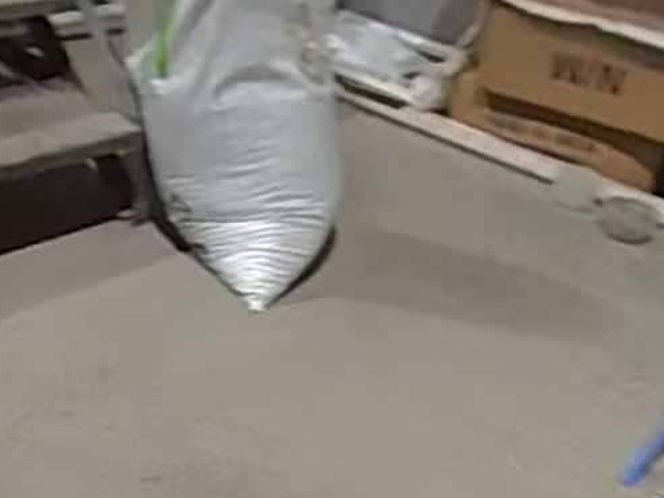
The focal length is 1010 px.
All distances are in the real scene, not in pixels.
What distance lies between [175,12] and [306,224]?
0.452 m

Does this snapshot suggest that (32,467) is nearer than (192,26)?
Yes

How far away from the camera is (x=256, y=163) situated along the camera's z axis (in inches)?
68.74

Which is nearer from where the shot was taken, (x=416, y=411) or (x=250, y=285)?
(x=416, y=411)

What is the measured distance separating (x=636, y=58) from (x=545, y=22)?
0.219m

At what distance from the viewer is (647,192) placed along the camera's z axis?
242.2 cm

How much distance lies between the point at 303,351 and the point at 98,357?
1.117 feet

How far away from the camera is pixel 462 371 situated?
173.1cm

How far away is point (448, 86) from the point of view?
8.384 feet

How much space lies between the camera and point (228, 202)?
5.829 ft

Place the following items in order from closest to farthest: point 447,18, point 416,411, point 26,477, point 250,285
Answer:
point 26,477 < point 416,411 < point 250,285 < point 447,18

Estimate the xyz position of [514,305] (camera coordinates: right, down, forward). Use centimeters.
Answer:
(33.7, 10.4, 190.1)

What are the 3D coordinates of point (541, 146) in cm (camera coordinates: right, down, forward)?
(51.6, -25.3, 252.8)

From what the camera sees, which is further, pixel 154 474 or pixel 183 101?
pixel 183 101

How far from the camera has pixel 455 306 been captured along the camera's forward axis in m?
1.870

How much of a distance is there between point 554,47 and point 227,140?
90.4cm

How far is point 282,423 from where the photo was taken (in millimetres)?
1519

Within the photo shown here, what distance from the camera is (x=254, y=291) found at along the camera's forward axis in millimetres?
1810

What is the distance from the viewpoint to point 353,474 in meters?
1.455

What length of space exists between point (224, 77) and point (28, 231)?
0.639 m

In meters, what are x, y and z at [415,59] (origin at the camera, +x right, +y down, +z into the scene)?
(0.230, -0.526, 2.805)

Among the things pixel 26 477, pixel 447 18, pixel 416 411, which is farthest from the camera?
pixel 447 18

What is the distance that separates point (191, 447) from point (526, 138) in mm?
1394
